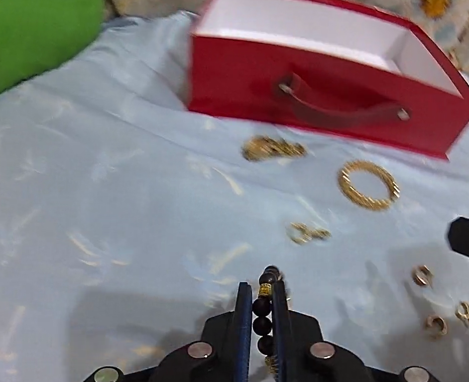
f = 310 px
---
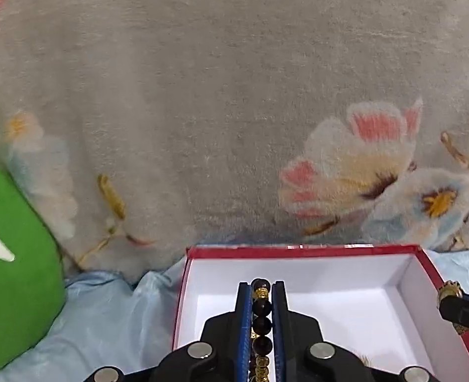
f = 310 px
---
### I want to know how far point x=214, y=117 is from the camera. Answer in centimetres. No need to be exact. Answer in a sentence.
Point x=214, y=117 has a depth from the camera of 33 centimetres.

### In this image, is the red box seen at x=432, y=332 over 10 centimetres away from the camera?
yes

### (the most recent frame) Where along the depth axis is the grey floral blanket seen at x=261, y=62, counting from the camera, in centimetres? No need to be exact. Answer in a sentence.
The range from the camera to the grey floral blanket seen at x=261, y=62 is 29 centimetres.

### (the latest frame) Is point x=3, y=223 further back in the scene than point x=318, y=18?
yes

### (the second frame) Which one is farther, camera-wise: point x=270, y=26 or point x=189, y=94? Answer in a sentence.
Of point x=270, y=26 and point x=189, y=94, the camera is farther from point x=189, y=94.

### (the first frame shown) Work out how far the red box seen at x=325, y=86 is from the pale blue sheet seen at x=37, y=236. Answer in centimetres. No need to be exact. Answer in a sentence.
The direct distance between the red box seen at x=325, y=86 and the pale blue sheet seen at x=37, y=236 works out to 28 centimetres.

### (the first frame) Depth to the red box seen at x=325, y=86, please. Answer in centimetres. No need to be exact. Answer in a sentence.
In camera coordinates, the red box seen at x=325, y=86 has a depth of 28 centimetres.

